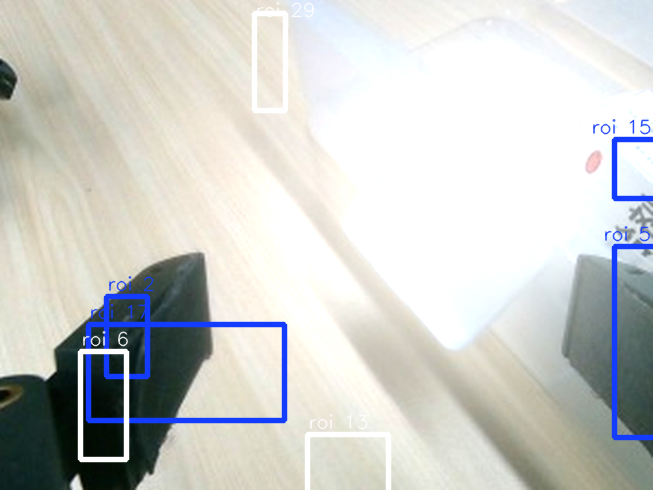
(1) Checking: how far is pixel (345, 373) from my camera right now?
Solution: Close to 214 mm.
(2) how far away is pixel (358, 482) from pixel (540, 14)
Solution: Approximately 334 mm.
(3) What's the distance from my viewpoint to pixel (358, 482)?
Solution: The camera is 191 mm from pixel (358, 482).
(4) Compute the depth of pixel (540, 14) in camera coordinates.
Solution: 336 mm or so.
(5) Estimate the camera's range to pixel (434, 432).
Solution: Pixel (434, 432) sits about 199 mm away.
